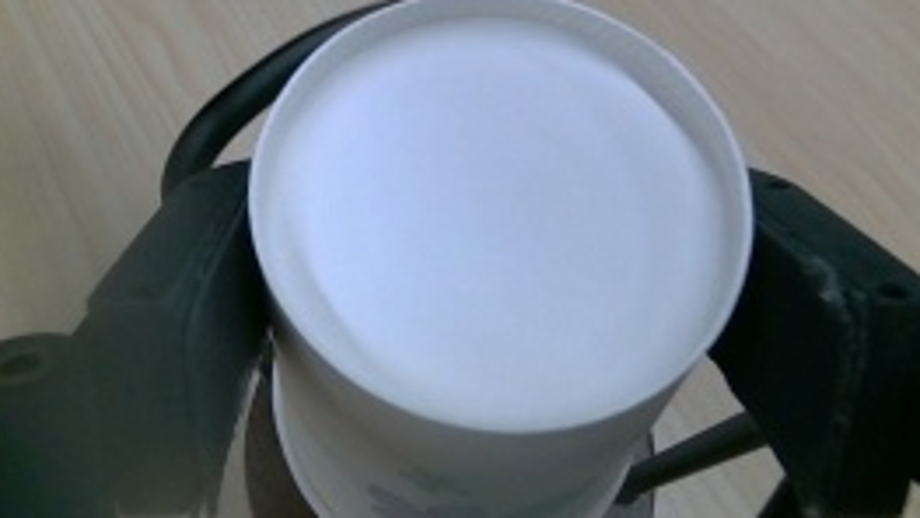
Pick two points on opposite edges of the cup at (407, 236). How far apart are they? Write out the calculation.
Actual span ≈ 4.8 cm
Endpoints: (259, 142), (666, 401)
Span in pixels = √((666 − 259)² + (401 − 142)²) = 482 px
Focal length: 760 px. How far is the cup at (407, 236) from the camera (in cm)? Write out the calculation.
Depth = focal length × actual span ÷ span in pixels = 760 × 4.8 ÷ 482 = 7.6 cm
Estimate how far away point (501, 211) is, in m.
0.080
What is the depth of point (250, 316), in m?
0.085
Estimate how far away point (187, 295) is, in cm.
7.0
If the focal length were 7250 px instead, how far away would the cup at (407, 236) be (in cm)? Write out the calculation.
Depth = focal length × actual span ÷ span in pixels = 7250 × 4.8 ÷ 482 = 72.2 cm
